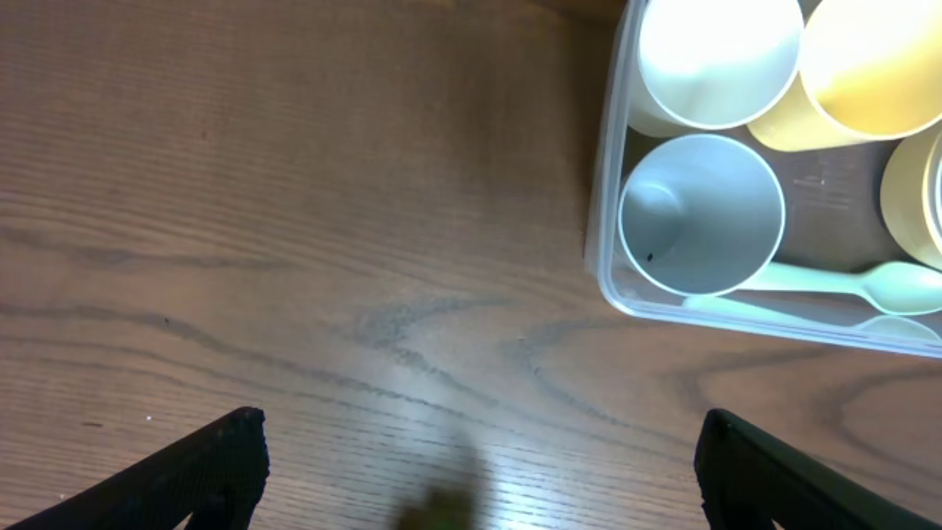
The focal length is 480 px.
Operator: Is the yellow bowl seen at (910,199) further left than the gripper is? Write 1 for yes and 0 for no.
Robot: 0
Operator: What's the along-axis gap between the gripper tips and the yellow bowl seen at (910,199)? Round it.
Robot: Roughly 19 cm.
